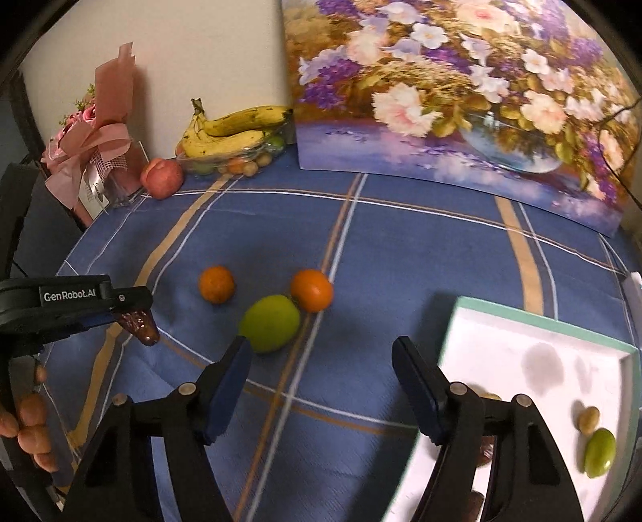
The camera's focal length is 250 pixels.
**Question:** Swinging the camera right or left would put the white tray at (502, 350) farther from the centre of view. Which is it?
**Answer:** Left

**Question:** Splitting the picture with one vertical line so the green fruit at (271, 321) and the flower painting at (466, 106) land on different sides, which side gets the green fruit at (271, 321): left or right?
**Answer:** Left

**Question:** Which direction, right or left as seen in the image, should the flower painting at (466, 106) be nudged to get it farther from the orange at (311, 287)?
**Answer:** Right

